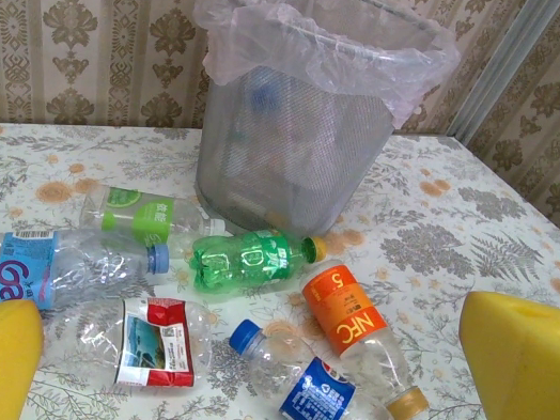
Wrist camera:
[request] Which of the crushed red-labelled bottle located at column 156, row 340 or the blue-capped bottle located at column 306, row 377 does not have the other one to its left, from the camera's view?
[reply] The crushed red-labelled bottle.
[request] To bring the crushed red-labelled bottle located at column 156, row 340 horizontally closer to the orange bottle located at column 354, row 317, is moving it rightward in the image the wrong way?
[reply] No.
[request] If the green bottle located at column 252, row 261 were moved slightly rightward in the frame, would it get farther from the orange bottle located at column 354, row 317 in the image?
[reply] No.
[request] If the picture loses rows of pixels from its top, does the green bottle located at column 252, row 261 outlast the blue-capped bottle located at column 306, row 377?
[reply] No.
